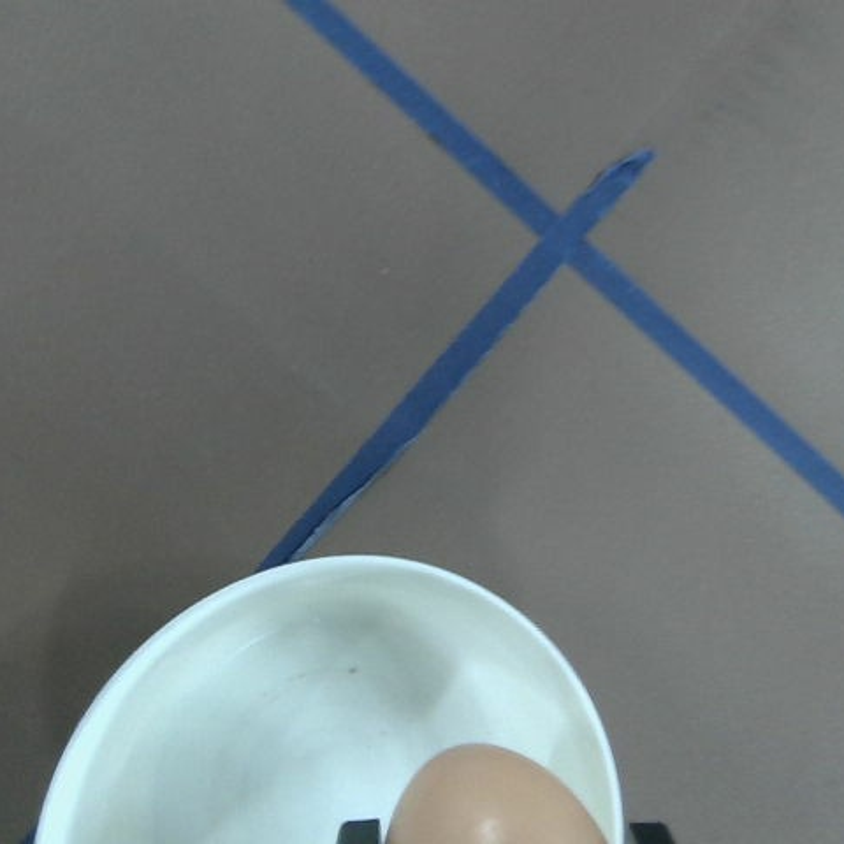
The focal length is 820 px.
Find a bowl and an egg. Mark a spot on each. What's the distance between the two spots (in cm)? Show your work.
Bowl: pixel (276, 716), depth ~ 19.9 cm
Egg: pixel (479, 792), depth ~ 15.7 cm
Difference across the image ~ 4.8 cm
Depth difference = 19.9 - 15.7 = 4.2 cm
Straight-line distance = sqrt(difference across the image**2 + depth difference**2) = sqrt(4.8**2 + 4.2**2) = 6.4 cm
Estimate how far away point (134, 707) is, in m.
0.180
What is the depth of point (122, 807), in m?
0.178
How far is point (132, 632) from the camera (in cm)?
20.5
